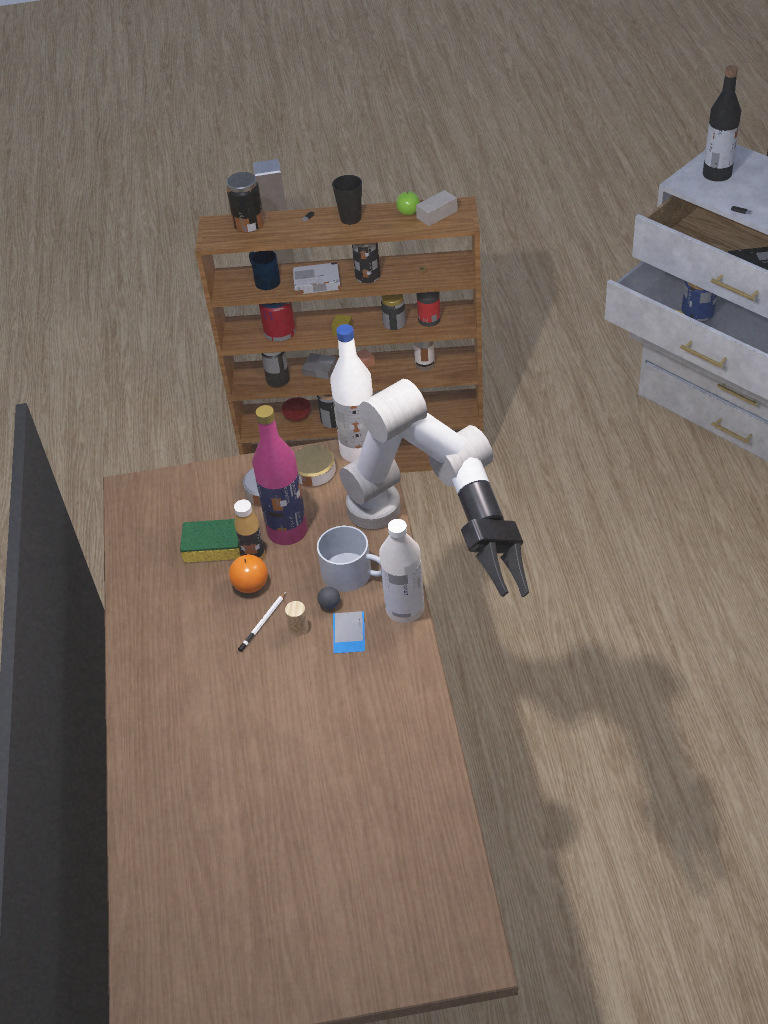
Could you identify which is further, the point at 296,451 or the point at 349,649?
the point at 296,451

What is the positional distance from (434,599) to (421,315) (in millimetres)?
762

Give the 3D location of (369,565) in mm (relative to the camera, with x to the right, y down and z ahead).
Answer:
(-26, 95, 2266)

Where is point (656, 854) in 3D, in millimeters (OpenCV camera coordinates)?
(618, 777, 2901)

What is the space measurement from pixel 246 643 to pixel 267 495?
10.39 inches

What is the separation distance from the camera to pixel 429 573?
3.51m

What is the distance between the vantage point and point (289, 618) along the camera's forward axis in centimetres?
217.6

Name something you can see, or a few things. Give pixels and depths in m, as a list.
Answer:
- ball (328, 597): 2.213 m
- bottle (248, 530): 2.254 m

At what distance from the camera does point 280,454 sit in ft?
7.23

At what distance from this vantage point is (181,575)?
231.8 centimetres

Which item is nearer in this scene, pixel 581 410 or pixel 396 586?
pixel 396 586

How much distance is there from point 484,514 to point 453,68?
12.229 ft

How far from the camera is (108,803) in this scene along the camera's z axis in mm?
2010

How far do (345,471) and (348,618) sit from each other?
0.881ft

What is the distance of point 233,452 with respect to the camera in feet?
12.74

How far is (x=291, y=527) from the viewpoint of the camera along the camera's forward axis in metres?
2.32

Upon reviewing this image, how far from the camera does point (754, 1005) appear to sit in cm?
265.9

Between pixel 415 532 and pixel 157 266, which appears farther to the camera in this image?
pixel 157 266
